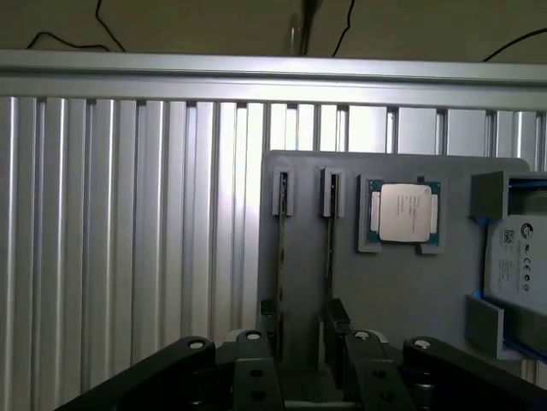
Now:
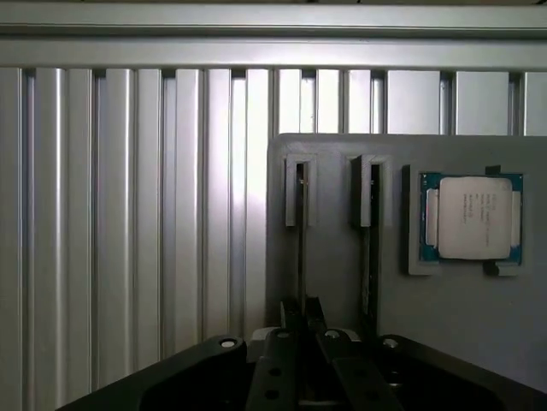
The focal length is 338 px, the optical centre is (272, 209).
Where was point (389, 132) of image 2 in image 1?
[349, 150]
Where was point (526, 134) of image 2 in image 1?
[448, 154]
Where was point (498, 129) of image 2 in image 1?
[427, 150]
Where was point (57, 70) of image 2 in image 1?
[111, 101]
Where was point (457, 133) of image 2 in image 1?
[399, 151]
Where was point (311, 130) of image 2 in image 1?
[293, 148]
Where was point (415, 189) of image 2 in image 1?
[364, 192]
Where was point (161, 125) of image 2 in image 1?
[185, 142]
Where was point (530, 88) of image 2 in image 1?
[451, 121]
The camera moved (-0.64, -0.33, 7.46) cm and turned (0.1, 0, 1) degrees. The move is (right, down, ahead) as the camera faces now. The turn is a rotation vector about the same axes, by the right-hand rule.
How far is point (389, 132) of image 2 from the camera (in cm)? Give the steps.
Match in image 1: (349, 150)
Lens distortion: small
With the camera's turn undone = (349, 150) rotated by (-0.1, 0, -1) degrees = (348, 149)
Shift in x = 348 - 389 = -41 px
Pixels from centre = 348 - 272 = 76 px
Depth = (focal length * move right - pixels from centre * move ahead) / shift = (338 * (-0.64) - 76 * 7.46) / (-41) = (-216.32 - 566.96) / (-41) = -783.28 / (-41) = 19.1 cm
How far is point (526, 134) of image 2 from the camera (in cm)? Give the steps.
Match in image 1: (448, 154)
Lens distortion: small
With the camera's turn undone = (448, 154) rotated by (-0.1, 0, -1) degrees = (447, 152)
Shift in x = 447 - 526 = -79 px
Pixels from centre = 447 - 272 = 175 px
Depth = (focal length * move right - pixels from centre * move ahead) / shift = (338 * (-0.64) - 175 * 7.46) / (-79) = (-216.32 - 1305.5) / (-79) = -1521.82 / (-79) = 19.3 cm
